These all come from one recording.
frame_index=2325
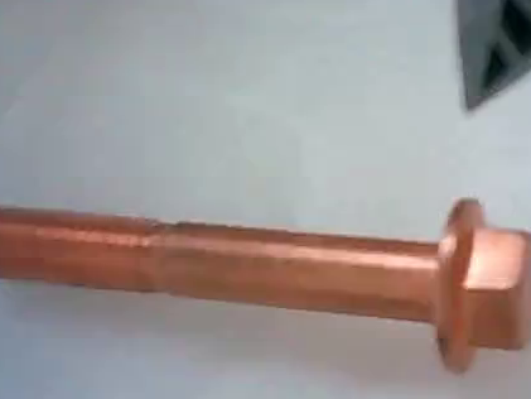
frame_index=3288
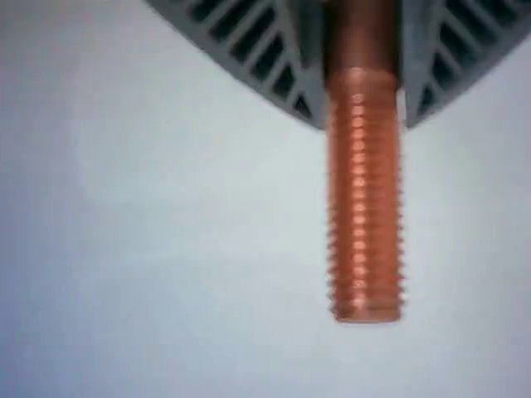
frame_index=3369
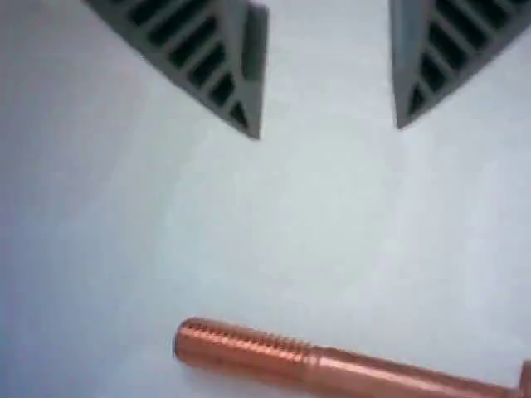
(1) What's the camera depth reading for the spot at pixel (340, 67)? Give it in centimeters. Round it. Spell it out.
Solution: sixteen centimetres
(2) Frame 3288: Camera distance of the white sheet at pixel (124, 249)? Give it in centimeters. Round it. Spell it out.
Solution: twenty centimetres
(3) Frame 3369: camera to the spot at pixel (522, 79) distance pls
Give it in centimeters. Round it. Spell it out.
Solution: fifteen centimetres
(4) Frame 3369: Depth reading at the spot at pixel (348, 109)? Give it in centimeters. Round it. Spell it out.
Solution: seventeen centimetres
